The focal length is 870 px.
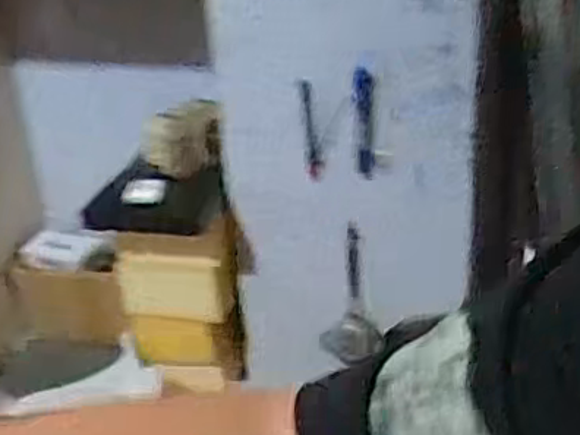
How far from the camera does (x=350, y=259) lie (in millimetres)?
1233

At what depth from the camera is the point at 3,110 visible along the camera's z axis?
1.49 metres

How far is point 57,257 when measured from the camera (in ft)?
4.73

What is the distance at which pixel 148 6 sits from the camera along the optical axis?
1262 millimetres

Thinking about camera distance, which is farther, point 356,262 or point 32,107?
point 32,107

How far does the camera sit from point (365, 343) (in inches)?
46.86

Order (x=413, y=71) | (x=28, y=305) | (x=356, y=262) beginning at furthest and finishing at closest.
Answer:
(x=28, y=305)
(x=356, y=262)
(x=413, y=71)

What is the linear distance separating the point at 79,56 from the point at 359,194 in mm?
520

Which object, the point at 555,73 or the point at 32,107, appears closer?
the point at 555,73

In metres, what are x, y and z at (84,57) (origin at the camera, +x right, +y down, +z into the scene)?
(-0.325, -0.252, 1.392)

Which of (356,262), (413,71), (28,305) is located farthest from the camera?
(28,305)

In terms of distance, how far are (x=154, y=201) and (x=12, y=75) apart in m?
0.44

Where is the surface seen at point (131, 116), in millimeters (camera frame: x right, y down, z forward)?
(-280, -178, 1549)

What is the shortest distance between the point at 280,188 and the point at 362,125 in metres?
0.14

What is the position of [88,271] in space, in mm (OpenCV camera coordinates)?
(-327, 88, 1423)

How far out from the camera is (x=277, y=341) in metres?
1.28

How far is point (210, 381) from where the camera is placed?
50.23 inches

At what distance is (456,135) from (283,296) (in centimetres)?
33.3

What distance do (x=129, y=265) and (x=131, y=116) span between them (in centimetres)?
38.3

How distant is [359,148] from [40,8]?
49.4cm

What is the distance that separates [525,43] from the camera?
128.0cm

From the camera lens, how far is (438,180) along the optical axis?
120.0 cm

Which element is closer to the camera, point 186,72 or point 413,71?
point 413,71
